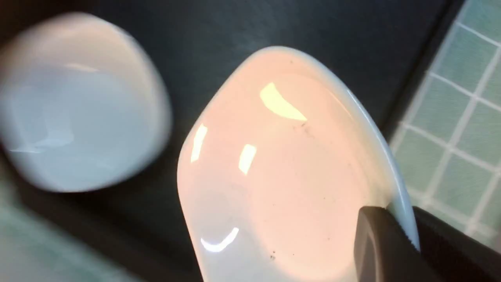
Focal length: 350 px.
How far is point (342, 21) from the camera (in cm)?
30.4
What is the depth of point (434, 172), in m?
0.292
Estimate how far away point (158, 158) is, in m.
0.312
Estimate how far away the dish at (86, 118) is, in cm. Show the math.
Physical size ~ 15.2 cm
Opposite edges: (44, 22), (112, 184)
Size in the image = sqrt((112 - 44)**2 + (184 - 22)**2) = 176 px
Depth = focal length * physical size / size in the image = 350 * 15.2 / 176 = 30.2 cm
